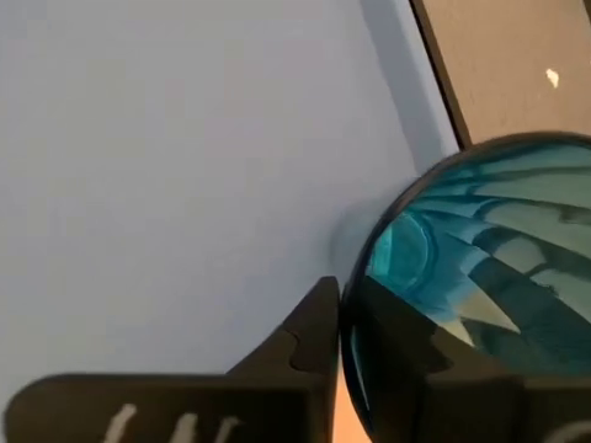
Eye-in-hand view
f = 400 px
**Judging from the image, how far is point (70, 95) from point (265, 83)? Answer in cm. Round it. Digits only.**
10

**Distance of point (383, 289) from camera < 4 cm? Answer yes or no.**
no

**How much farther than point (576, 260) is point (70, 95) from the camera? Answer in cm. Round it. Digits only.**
9

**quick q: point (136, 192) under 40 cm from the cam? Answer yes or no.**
yes

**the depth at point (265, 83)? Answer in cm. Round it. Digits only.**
22

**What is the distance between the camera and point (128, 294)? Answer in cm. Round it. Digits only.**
20

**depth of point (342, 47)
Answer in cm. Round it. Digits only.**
22

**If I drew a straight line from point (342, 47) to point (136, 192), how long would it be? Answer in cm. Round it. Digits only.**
14

